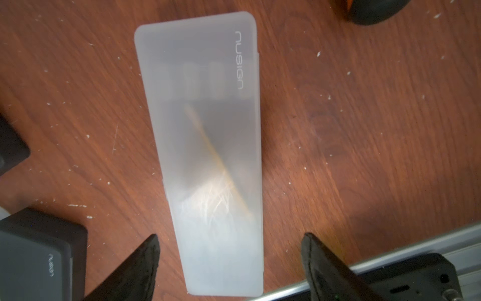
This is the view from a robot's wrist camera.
**Should the arm shift up or down, in the image from its camera, to be aimed at the frosted case at (x=208, y=156)? Reply in plain English.**
In the gripper's camera frame, the direction toward the frosted case at (x=208, y=156) is up.

**To get my fingers lined up with the frosted case at (x=208, y=156), which way and how far do I move sideways, in mm? Reply in plain English.**
Measured sideways from the fingers, the position of the frosted case at (x=208, y=156) is 18 mm to the left.

**Give the along-axis distance from the fingertip plane to the frosted case at (x=208, y=156). Give it in mm. Reply in plain English.**
The forward distance from the fingertips along the tool axis to the frosted case at (x=208, y=156) is 41 mm.

